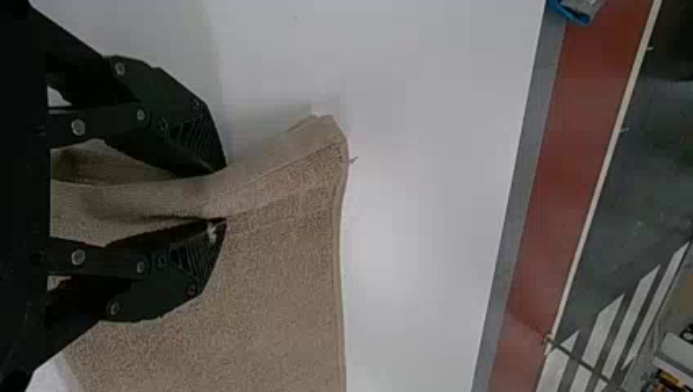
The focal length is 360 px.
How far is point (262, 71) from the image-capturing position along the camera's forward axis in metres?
0.188

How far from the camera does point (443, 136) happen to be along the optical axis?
0.281m

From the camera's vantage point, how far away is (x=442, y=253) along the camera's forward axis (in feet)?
1.110

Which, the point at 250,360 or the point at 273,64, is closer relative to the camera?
the point at 273,64

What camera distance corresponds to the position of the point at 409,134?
26.1 centimetres

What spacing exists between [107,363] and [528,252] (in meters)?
2.523

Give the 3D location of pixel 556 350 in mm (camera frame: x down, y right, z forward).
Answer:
(1479, 1988, 3323)

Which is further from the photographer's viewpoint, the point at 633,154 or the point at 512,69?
the point at 633,154

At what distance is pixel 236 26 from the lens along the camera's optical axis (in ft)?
0.569

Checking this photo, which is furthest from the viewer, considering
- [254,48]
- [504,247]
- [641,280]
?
[641,280]

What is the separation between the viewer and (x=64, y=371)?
0.624 feet

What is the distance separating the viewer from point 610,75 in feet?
6.789

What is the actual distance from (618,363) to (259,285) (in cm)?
650.6

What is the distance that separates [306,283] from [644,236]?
4.508 metres

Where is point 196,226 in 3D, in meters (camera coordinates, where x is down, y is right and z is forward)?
(0.016, -0.077, 0.182)

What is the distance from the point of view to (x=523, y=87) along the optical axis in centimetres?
31.2

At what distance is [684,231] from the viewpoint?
4.355 metres

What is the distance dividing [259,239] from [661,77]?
10.813 ft

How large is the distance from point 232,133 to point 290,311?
0.444 ft

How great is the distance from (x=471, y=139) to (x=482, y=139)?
0.60 inches

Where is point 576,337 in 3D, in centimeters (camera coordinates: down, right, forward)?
(141.7, 227.3, 347.3)

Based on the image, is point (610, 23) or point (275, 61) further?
point (610, 23)

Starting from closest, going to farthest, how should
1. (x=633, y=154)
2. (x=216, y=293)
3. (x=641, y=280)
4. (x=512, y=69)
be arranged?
(x=216, y=293) < (x=512, y=69) < (x=633, y=154) < (x=641, y=280)
